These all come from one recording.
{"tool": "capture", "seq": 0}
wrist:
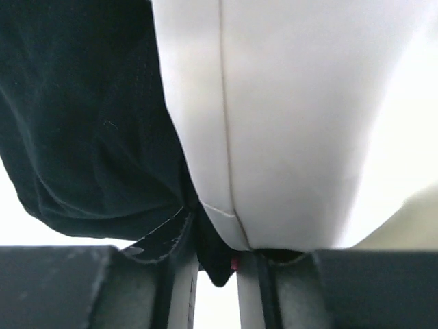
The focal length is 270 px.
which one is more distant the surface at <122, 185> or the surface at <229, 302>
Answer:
The surface at <229, 302>.
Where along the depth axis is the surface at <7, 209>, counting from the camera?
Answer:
28.6 cm.
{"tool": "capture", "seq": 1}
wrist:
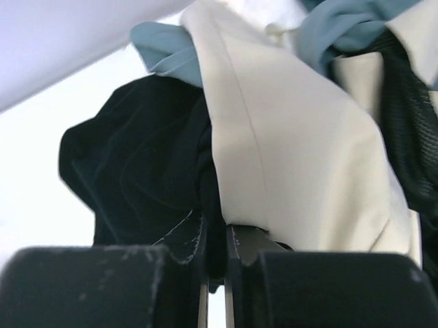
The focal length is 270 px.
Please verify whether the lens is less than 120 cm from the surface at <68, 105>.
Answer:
Yep.
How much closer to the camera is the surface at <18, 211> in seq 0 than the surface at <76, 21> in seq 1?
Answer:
11.1 cm.
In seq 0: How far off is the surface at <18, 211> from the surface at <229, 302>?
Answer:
24.5 cm.
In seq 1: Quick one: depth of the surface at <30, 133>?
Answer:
52.2 cm.
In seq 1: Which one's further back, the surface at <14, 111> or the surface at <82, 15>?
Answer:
The surface at <14, 111>.
